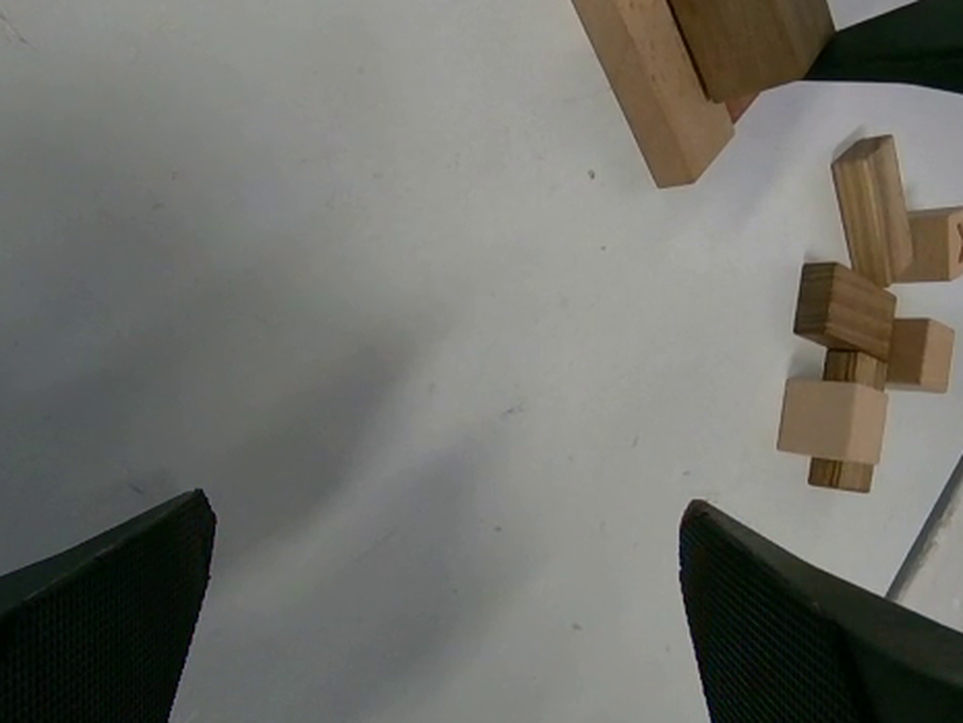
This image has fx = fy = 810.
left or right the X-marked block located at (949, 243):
right
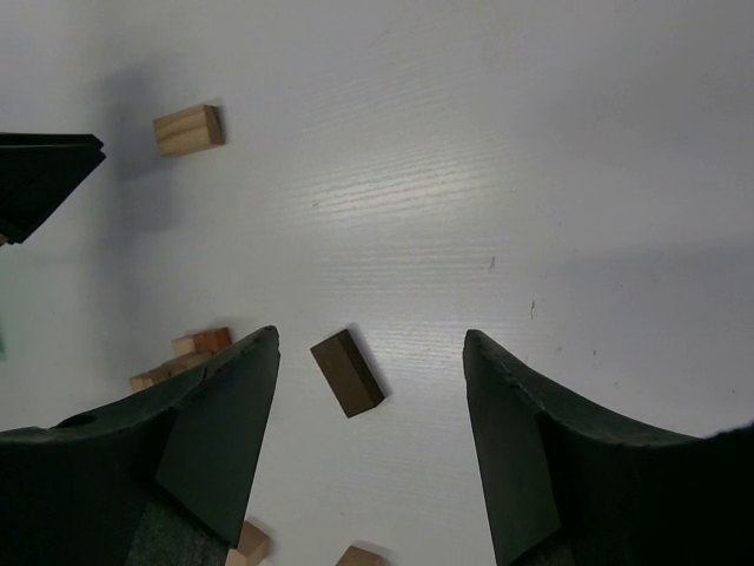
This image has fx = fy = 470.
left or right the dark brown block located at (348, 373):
left
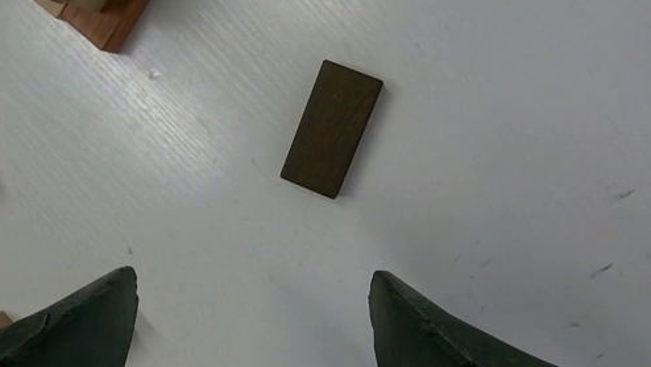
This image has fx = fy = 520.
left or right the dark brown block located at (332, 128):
right
